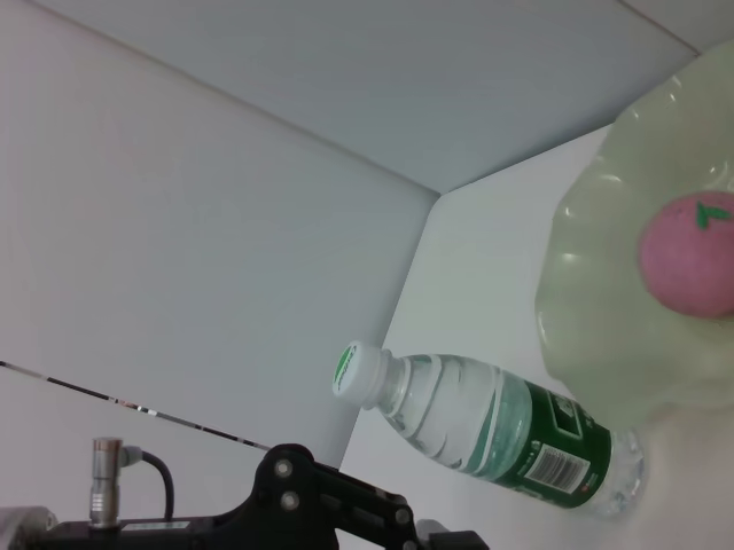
[INFO] sensor-to-spot at pixel (249, 92) distance: 74.7 centimetres
[INFO] nearest to cam (the fruit plate seen at (596, 322)|the spot at pixel (158, 207)): the fruit plate seen at (596, 322)
[INFO] which farther the spot at pixel (28, 146) or the spot at pixel (349, 366): the spot at pixel (28, 146)
[INFO] further back: the spot at pixel (528, 28) or the spot at pixel (162, 160): the spot at pixel (162, 160)
[INFO] the spot at pixel (587, 353) distance to camera: 40.9 centimetres
